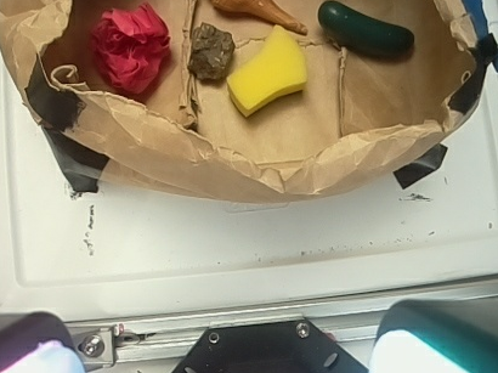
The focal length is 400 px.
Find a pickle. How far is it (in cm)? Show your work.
Position in the image: (363, 30)
Edges: (355, 52), (370, 16)
Span in the image = sqrt((370 - 355)^2 + (52 - 16)^2) = 39 px
Physical span: about 2.5 cm
Depth = focal length * physical span / span in the image = 400 * 2.5 / 39 = 25.6 cm
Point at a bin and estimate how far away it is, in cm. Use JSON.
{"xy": [205, 159], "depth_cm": 16.0}
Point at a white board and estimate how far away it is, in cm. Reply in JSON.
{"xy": [243, 252], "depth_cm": 28.0}
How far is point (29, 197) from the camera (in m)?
0.290
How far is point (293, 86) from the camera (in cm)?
26.1
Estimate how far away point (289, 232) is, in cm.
28.0
